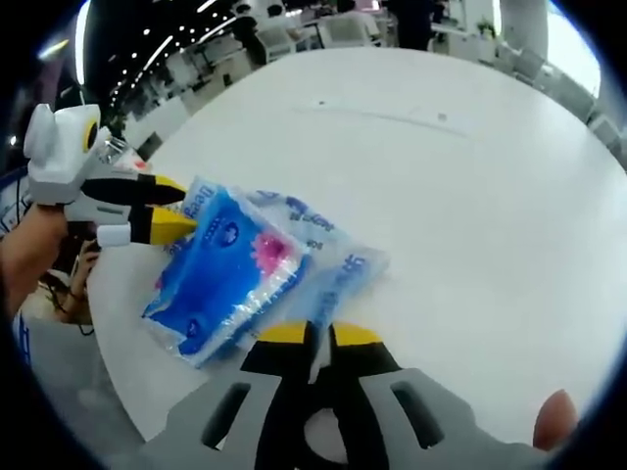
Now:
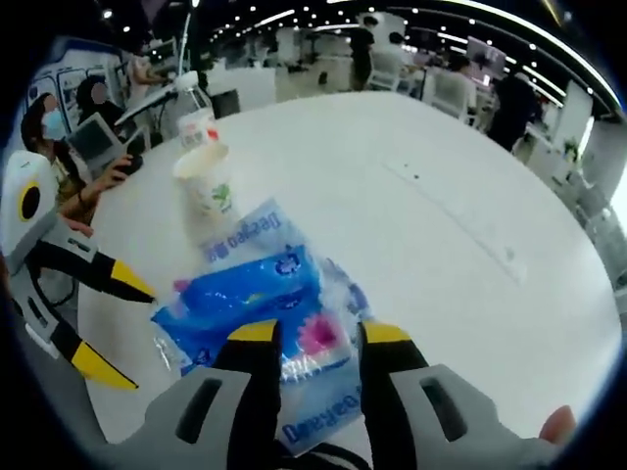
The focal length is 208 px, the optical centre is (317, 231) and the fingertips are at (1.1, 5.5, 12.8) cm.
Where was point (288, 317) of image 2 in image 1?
[237, 250]
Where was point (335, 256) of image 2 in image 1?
[269, 188]
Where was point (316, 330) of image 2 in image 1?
[266, 247]
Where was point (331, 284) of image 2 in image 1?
[268, 209]
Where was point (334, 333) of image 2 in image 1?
[283, 242]
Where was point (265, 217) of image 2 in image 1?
[199, 193]
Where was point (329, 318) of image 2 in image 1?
[273, 232]
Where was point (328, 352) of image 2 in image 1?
[286, 261]
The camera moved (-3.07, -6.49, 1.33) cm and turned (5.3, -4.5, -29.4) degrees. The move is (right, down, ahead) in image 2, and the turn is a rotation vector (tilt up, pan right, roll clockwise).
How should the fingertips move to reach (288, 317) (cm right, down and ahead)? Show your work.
In image 1: (237, 250)
Lens distortion: too large to triangulate
Estimated depth ≈ 14.1 cm
Right of the camera ≈ -2.1 cm
Down from the camera ≈ 6.3 cm
Offset = (right, down, depth) - fingertips = (-2.1, 6.3, 14.1) - (1.1, 5.5, 12.8) = (-3.2, 0.8, 1.3) cm
Between the fingers? maybe
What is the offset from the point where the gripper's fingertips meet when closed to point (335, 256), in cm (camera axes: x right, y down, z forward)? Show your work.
In image 1: (269, 188)
Lens distortion: small
Corrected for the turn = (269, 188) rotated by (-5.3, 4.5, 29.4) degrees = (308, 194)
Disparity in y = 194 - 256 = -62 px
Pixels from centre = 194 - 231 = -37 px
Depth = (focal length * move down - pixels from centre * move ahead) / disparity = (208 * (-6.49) - (-37) * 1.33) / (-62) = (-1349.92 - (-49.21)) / (-62) = -1300.71 / (-62) = 21.0 cm
Right of the camera = (x - centre x) * depth / focal length = (335 - 317) * 21.0 / 208 = 1.8 cm
Down from the camera = (y - centre y) * depth / focal length = (256 - 231) * 21.0 / 208 = 2.5 cm
Offset = (right, down, depth) - fingertips = (1.8, 2.5, 21.0) - (1.1, 5.5, 12.8) = (0.7, -3.0, 8.2) cm
Between the fingers? no
